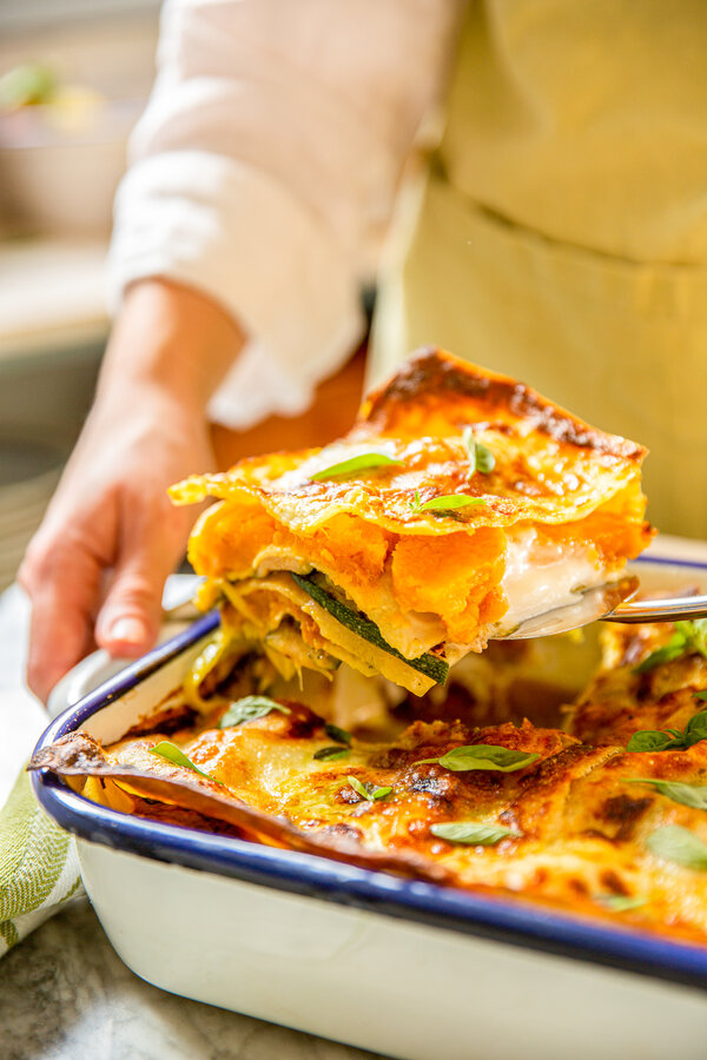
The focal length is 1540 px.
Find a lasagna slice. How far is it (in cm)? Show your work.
Pixel: (415, 527)
Edge pixels: (203, 590), (641, 459)
Apparent size = √((641 - 203)² + (590 - 459)²) = 457 px
Real size ≈ 11.0 cm
Distance = focal length × real size / apparent size = 1540 × 11.0 / 457 = 37.1 cm
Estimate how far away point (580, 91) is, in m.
0.491
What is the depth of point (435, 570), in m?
0.344
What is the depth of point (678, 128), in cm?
47.1
